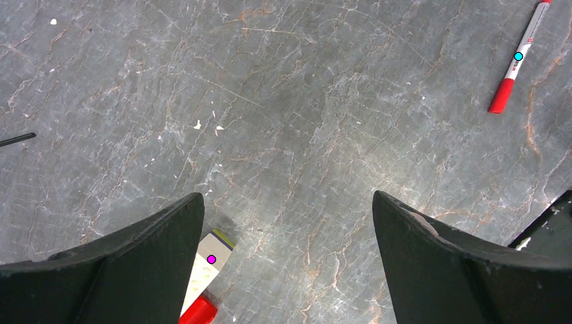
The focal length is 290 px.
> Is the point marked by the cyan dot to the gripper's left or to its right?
Right.
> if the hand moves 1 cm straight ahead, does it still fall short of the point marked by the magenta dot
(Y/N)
Y.
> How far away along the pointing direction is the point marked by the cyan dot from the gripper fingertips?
~21.6 cm.
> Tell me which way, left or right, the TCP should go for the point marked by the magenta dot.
Left.
